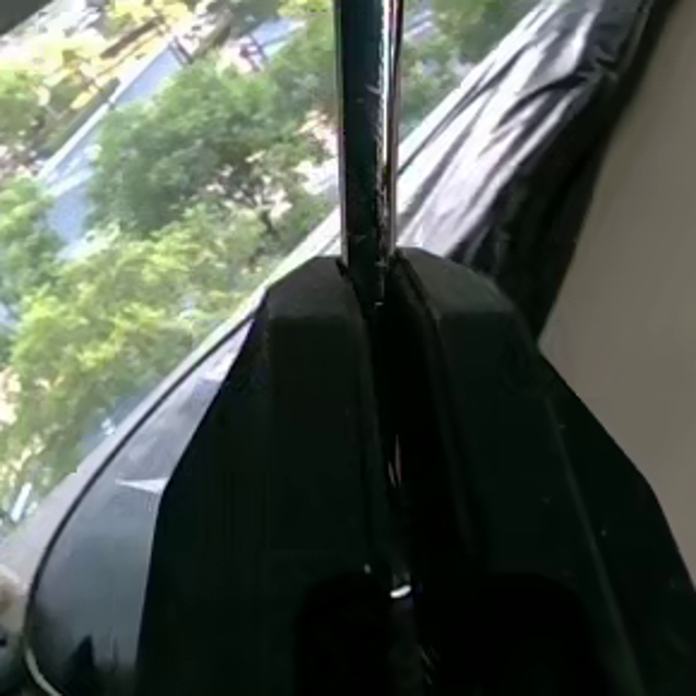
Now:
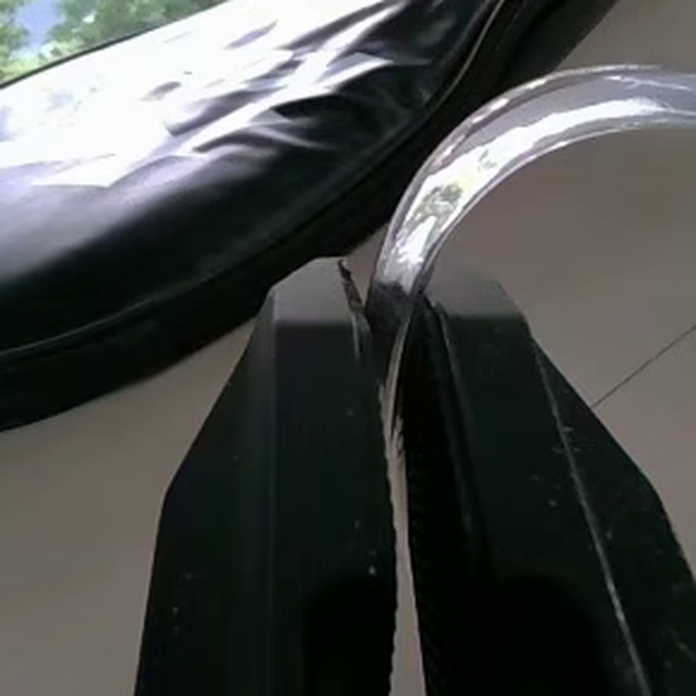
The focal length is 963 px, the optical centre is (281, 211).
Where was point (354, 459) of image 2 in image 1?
on the gripper
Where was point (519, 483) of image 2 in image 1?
on the gripper
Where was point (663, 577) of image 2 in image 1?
on the gripper
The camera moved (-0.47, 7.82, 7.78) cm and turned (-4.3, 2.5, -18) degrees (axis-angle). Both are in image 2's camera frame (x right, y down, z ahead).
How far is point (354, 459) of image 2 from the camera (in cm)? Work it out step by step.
Same point in image 1: it moves with the camera, so can't triangulate
Estimated depth: about 6.5 cm
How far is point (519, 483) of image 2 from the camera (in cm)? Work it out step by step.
Same point in image 1: it moves with the camera, so can't triangulate
Estimated depth: about 6.4 cm
